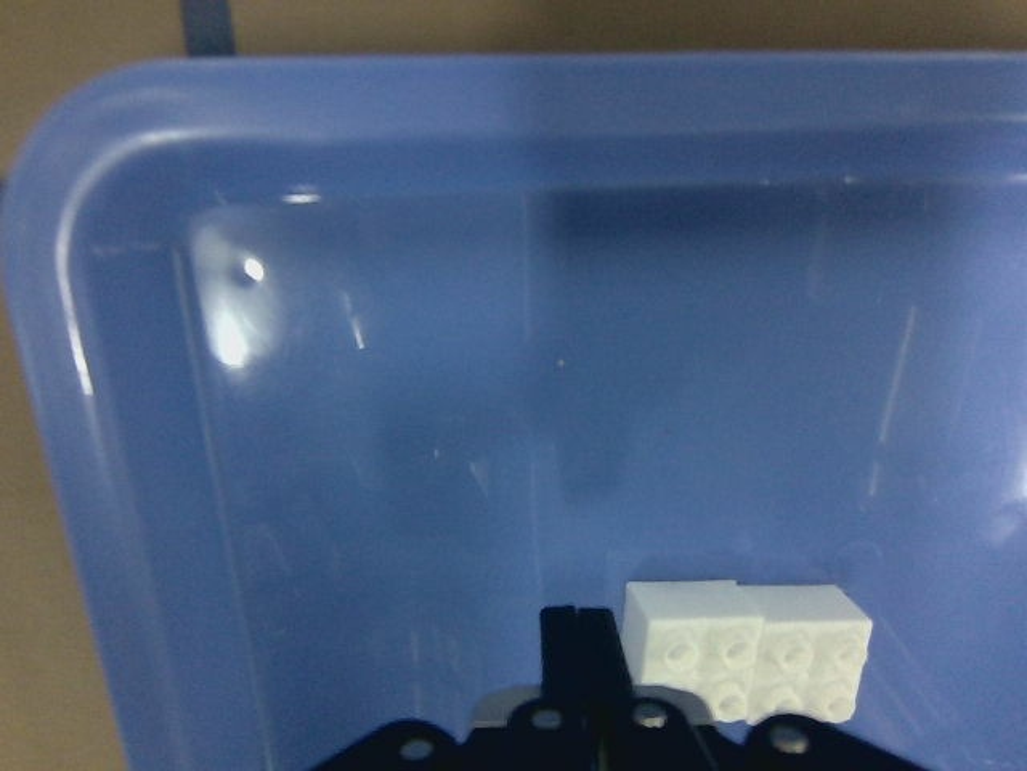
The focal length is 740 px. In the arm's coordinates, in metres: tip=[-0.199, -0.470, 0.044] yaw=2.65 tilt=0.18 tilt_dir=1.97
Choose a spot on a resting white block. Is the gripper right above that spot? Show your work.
Resting white block: at (764, 651)
Going straight down, the gripper lands at: (540, 561)
Gap right in the picture ≈ 0.057 m
Gap up in the picture ≈ -0.022 m
Picture right, in the arm's axes = (cos(yaw), sin(yaw)) = (cos(2.65), sin(2.65)) = (-0.882, 0.472)
Picture up, in the arm's axes = (-sin(yaw), cos(yaw)) = (-0.472, -0.882)
Move = gap right × picture right + gap up × picture up = 0.057 × (-0.882, 0.472) + (-0.022) × (-0.472, -0.882) = (-0.040, 0.046) m
New position = tip + move = (-0.199, -0.470) + (-0.040, 0.046) = (-0.239, -0.424) m
Distance to move = √((-0.040)² + 0.046²) = 0.061 m
Lined up (within 0.02 m)? 0.061 ≥ 0.02, so no
